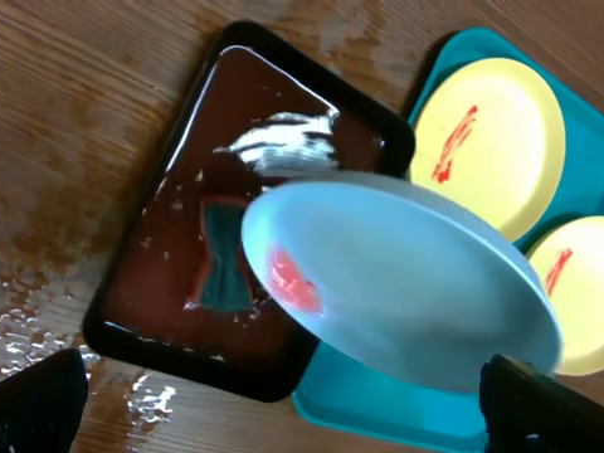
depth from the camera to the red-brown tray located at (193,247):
340 mm
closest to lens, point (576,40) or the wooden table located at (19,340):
the wooden table located at (19,340)
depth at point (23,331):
311 mm
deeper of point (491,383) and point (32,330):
point (32,330)
